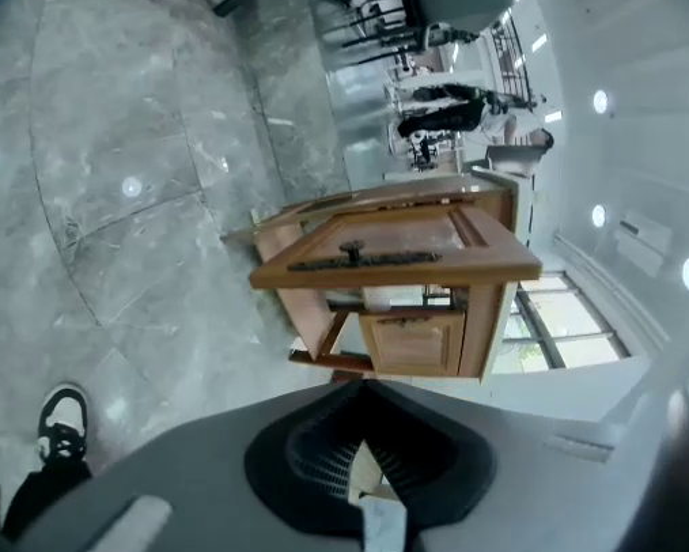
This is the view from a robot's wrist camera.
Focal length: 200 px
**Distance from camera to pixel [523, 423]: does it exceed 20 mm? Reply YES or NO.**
YES

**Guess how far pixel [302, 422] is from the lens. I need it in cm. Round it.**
around 6 cm

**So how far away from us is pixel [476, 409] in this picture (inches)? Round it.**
around 2 in

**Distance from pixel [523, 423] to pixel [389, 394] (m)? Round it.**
around 0.06 m

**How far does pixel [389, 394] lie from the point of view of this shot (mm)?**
around 84 mm

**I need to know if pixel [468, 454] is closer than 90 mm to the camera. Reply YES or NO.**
YES

